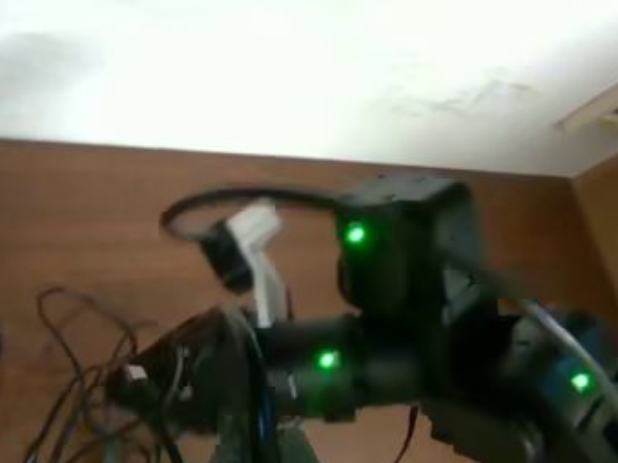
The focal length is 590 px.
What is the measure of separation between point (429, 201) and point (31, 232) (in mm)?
406

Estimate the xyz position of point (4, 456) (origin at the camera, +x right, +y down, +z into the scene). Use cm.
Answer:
(-24.3, 17.9, 45.1)

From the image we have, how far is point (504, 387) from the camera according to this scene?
0.863 ft

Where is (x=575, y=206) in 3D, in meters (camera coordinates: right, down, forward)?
(0.454, -0.042, 1.039)

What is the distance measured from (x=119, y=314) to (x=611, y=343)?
41.4cm

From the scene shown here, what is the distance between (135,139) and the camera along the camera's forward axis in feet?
2.047

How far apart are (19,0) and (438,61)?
1.313ft

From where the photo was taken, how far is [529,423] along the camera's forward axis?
257 mm

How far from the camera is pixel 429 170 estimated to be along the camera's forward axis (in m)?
0.881

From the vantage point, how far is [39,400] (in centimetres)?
48.2

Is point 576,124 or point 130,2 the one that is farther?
point 576,124

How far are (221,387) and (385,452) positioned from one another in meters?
0.382

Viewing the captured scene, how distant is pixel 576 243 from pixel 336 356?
805 millimetres

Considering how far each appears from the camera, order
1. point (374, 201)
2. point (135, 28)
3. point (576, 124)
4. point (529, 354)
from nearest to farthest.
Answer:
point (529, 354), point (374, 201), point (135, 28), point (576, 124)

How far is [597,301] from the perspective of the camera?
0.959 meters

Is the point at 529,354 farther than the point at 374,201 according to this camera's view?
No

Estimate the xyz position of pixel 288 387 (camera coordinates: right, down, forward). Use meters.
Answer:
(-0.011, 0.084, 0.316)

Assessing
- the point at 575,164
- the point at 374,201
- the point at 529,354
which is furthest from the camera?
the point at 575,164

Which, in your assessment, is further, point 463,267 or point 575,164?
point 575,164

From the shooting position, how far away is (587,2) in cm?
59.7

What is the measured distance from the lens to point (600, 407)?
0.263m

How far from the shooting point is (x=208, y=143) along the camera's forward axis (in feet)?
2.192

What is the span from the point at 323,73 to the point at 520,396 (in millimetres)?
418
